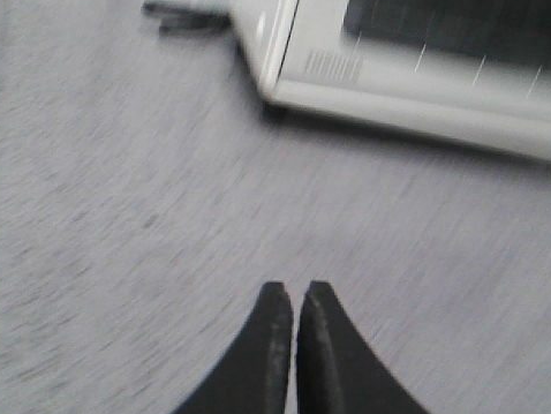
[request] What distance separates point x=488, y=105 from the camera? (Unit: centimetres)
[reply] 39.8 centimetres.
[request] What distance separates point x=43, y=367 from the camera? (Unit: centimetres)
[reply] 19.0 centimetres.
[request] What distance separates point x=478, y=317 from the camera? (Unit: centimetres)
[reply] 27.5 centimetres.
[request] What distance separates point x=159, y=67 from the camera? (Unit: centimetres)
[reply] 44.1 centimetres.
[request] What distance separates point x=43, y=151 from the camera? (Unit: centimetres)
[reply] 29.7 centimetres.
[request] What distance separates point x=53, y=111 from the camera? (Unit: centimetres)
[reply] 33.7 centimetres.
